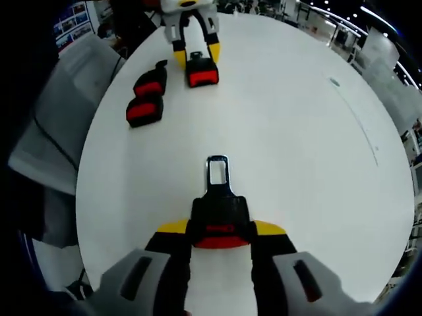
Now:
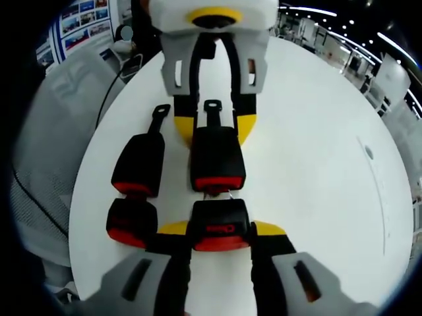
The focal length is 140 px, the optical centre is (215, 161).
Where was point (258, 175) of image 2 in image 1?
[230, 79]
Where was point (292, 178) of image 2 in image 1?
[255, 81]
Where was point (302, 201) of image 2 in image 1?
[265, 91]
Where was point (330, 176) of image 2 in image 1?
[290, 84]
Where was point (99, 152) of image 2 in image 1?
[114, 95]
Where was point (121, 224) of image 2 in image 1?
[140, 102]
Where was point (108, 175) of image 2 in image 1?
[125, 101]
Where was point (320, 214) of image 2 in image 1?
[284, 100]
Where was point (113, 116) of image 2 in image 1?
[122, 76]
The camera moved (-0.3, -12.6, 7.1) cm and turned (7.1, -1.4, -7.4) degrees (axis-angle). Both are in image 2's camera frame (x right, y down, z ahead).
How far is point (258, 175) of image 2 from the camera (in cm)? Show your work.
In image 1: (230, 79)
Lens distortion: too large to triangulate
Depth ≈ 15.5 cm
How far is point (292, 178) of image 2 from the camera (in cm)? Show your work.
In image 1: (255, 81)
Lens distortion: too large to triangulate
Depth ≈ 15.2 cm
